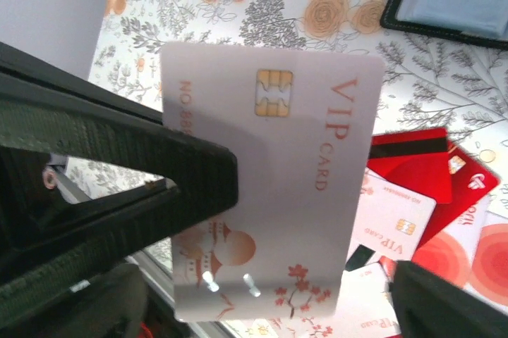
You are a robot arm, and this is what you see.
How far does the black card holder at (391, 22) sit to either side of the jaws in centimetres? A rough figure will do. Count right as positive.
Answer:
9
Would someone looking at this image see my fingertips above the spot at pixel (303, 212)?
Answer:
no
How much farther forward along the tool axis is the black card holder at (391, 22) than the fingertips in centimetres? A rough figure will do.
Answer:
19
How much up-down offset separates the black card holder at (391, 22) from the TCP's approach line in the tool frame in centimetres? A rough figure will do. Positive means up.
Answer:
8
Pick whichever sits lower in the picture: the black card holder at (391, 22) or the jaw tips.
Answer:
the jaw tips
